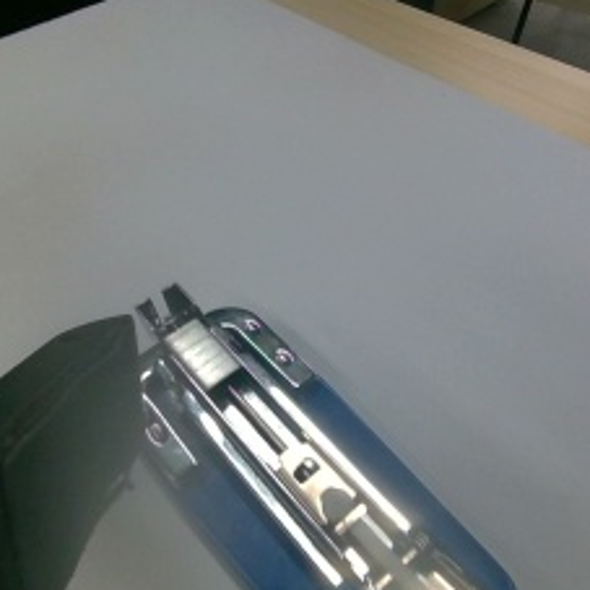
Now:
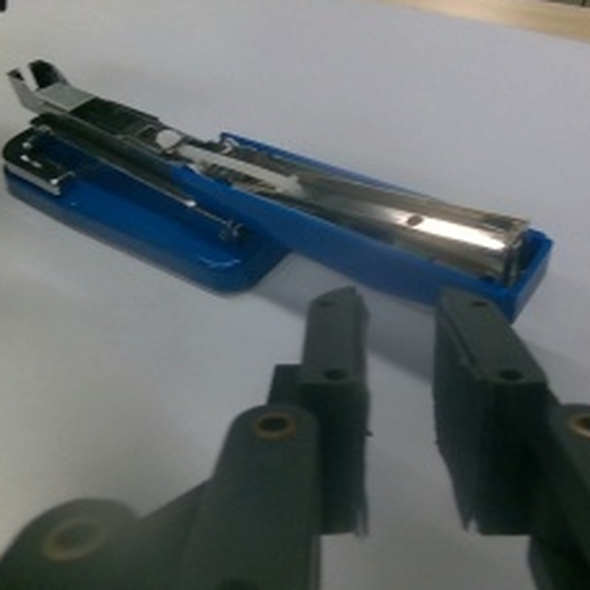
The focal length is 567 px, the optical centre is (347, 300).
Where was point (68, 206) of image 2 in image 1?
[187, 508]
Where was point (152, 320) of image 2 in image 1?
out of view
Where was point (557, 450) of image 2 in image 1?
on the gripper
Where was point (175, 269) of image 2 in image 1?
out of view
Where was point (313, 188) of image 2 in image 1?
out of view
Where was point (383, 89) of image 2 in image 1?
out of view
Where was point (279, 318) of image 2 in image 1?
out of view
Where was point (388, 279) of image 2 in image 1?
out of view
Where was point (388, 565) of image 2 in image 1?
out of view
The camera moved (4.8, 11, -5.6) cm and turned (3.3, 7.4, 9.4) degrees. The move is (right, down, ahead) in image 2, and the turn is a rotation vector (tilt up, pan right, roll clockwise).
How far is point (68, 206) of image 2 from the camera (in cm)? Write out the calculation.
Same point in image 1: (187, 508)
Lens distortion: small
With the camera's turn undone = (187, 508) rotated by (-3.3, -7.4, -9.4) degrees = (142, 587)
Parallax in y = 587 - 206 = 381 px
Pixels from centre = 587 - 300 = 287 px
Depth = (focal length * move down - pixels from centre * move ahead) / parallax = (567 * 11 - 287 * (-5.6)) / 381 = (6237 - (-1607.2)) / 381 = 7844.2 / 381 = 20.6 cm
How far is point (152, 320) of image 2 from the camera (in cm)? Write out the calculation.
Same point in image 1: out of view, so can't triangulate
Depth ≈ 17.5 cm
